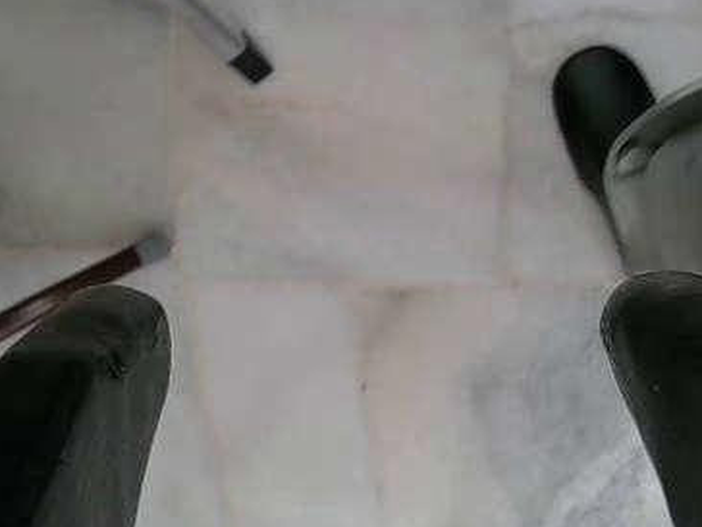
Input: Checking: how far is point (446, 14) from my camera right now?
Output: The depth is 58.7 centimetres.
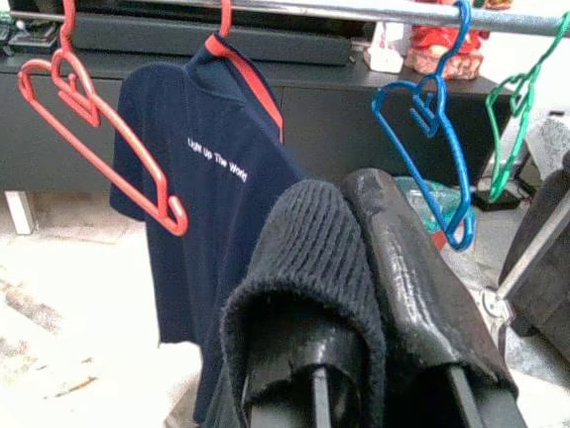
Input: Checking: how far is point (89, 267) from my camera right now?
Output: The depth is 116.0 centimetres.
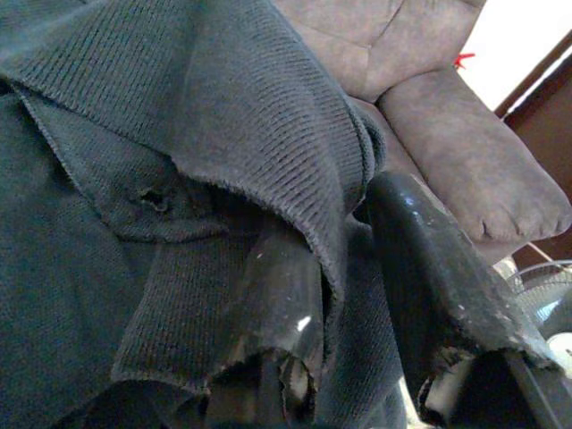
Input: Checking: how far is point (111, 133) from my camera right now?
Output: The depth is 10.0 centimetres.
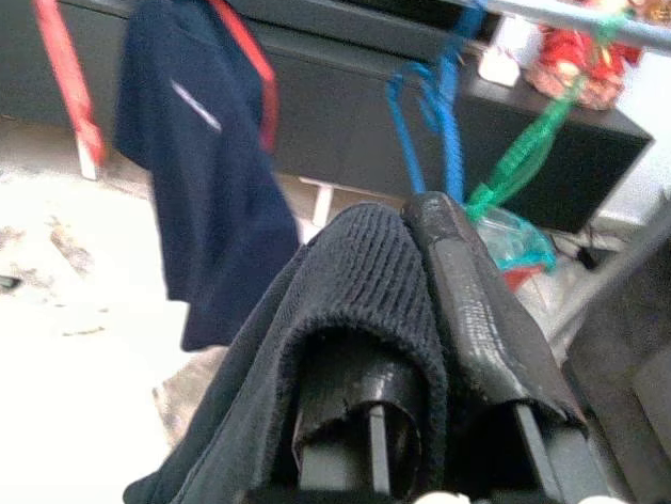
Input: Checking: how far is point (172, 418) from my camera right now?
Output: The depth is 86.7 centimetres.
